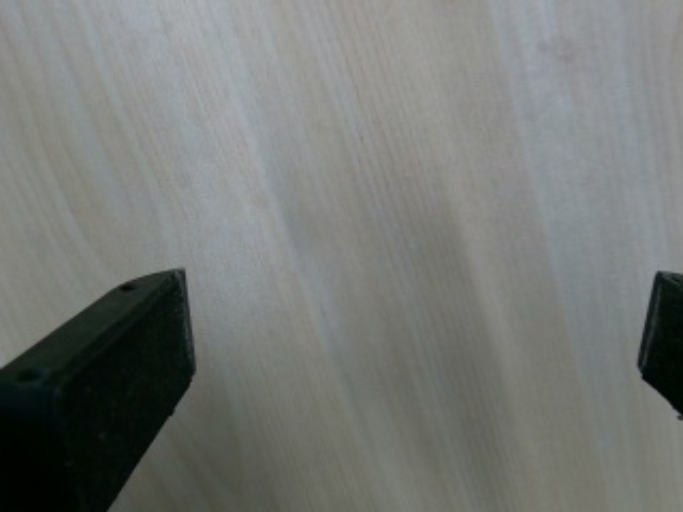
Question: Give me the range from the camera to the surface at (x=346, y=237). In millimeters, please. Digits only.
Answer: 153

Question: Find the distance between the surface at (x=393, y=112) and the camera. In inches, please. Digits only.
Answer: 5.6

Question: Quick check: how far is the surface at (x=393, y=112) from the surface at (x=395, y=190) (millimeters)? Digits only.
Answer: 24

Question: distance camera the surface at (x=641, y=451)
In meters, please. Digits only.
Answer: 0.164

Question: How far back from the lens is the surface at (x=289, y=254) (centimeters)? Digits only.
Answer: 15.6

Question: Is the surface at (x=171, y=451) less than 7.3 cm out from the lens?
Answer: No

